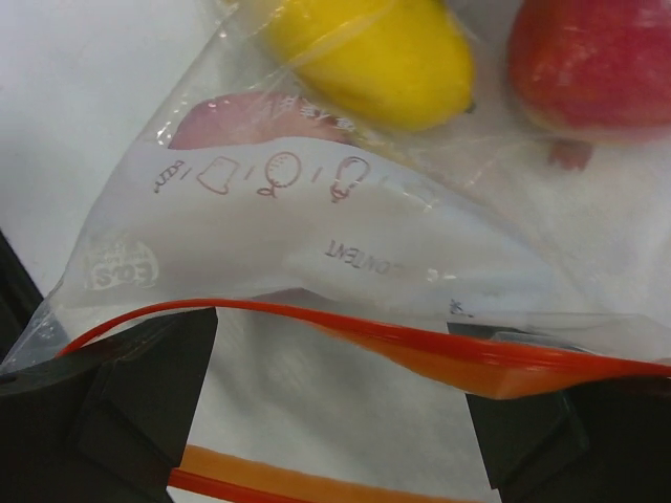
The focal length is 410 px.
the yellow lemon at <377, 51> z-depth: 14.5 cm
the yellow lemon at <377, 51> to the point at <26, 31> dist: 18.4 cm
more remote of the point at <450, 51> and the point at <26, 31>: The point at <26, 31>
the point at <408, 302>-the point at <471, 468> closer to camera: The point at <408, 302>
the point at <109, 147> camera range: 19.8 cm
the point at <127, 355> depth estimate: 9.0 cm
